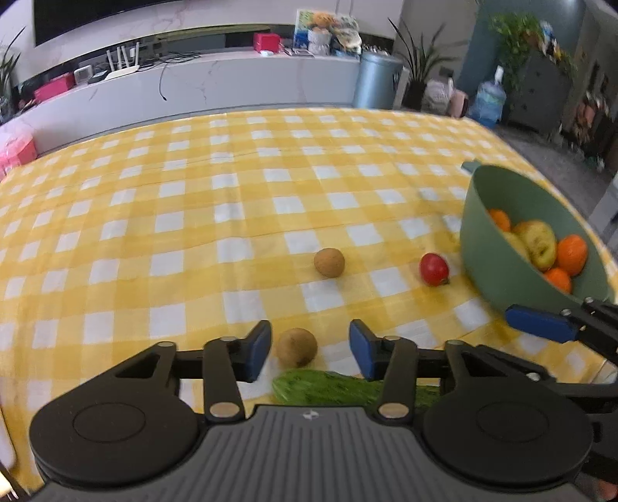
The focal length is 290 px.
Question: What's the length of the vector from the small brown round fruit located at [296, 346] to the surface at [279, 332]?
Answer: approximately 3.2 cm

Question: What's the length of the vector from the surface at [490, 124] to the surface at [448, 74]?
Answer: approximately 58.1 cm

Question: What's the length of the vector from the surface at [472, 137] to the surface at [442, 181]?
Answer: approximately 29.7 cm

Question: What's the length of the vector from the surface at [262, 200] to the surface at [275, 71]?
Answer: approximately 148.3 cm

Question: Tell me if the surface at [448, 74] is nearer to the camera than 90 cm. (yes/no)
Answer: no

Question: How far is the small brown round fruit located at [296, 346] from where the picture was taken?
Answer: approximately 17.8 cm

